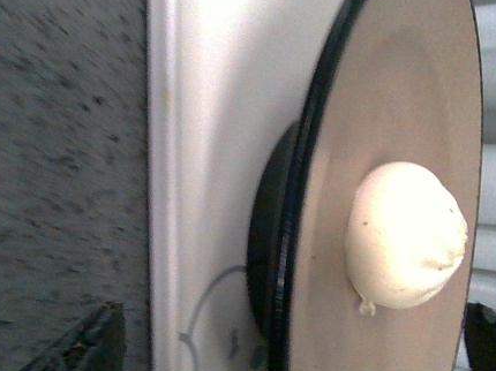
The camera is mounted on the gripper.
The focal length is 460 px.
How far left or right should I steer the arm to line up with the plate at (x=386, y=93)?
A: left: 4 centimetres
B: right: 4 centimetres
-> B
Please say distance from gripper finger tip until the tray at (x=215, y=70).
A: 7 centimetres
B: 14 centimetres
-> A
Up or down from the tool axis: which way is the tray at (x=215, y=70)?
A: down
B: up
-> B
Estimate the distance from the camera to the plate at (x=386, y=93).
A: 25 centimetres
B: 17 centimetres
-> B
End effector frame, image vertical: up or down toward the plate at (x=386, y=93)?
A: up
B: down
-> A
